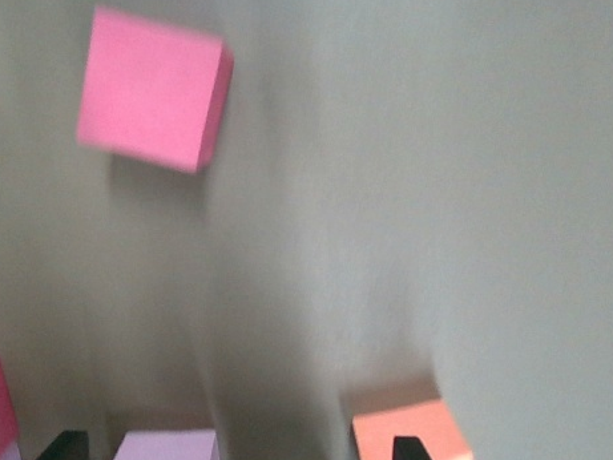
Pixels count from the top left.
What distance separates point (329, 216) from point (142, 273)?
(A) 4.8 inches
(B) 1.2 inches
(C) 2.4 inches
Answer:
A
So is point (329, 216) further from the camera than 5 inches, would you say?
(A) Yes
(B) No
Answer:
A
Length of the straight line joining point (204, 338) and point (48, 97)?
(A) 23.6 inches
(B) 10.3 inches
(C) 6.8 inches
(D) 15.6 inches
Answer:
C
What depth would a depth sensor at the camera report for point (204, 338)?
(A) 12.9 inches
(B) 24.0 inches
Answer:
A
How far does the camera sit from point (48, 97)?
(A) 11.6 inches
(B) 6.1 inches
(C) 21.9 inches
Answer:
A
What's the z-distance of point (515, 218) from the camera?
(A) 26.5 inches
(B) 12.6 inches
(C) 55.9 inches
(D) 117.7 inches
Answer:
B
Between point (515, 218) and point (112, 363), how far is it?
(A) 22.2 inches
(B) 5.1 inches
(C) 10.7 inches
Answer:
C
